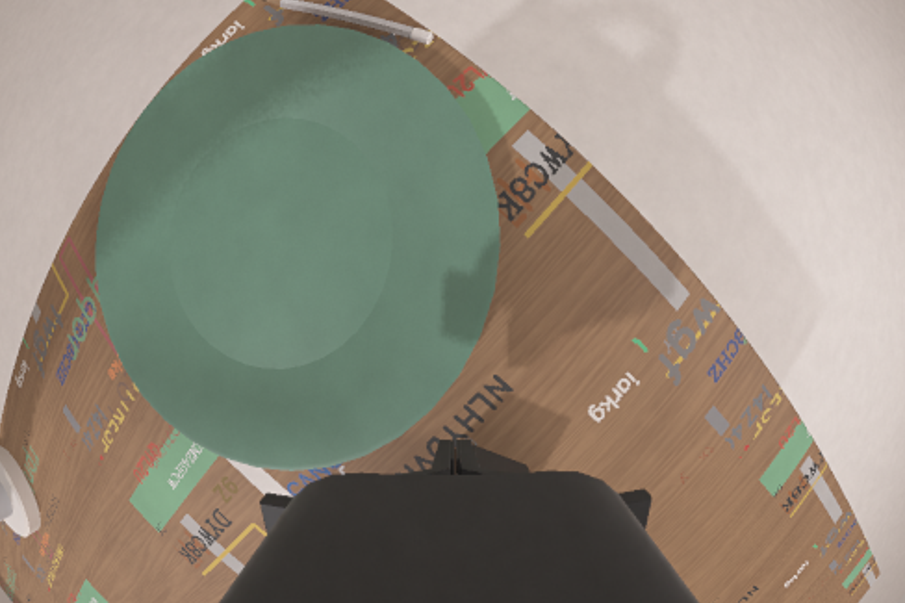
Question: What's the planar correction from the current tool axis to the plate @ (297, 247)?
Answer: 2.9 in left and 3.2 in up

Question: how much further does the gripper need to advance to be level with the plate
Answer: 1.9 in

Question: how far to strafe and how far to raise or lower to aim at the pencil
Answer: 2.1 in left and 8.1 in up

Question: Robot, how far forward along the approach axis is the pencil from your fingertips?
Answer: 2.0 in

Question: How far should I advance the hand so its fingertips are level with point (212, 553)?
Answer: 1.9 in

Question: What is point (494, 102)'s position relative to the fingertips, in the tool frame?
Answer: 0.8 in right, 6.1 in up and 2.2 in forward

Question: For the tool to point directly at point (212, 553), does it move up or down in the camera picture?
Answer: Down

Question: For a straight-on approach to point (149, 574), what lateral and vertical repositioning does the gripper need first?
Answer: 9.0 in left and 6.2 in down

